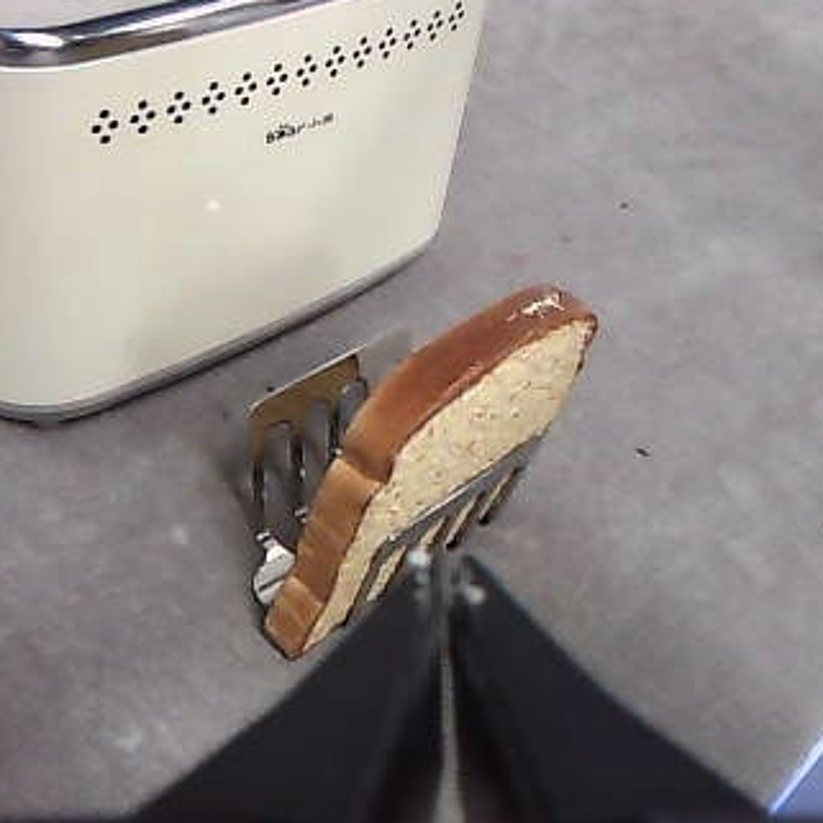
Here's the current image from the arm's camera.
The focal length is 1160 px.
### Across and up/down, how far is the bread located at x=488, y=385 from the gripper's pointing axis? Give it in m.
0.012 metres to the right, then 0.054 metres down

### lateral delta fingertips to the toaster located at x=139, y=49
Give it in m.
0.095 metres to the left

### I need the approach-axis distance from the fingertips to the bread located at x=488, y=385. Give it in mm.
201 millimetres

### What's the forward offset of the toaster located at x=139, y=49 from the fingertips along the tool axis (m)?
0.258 metres

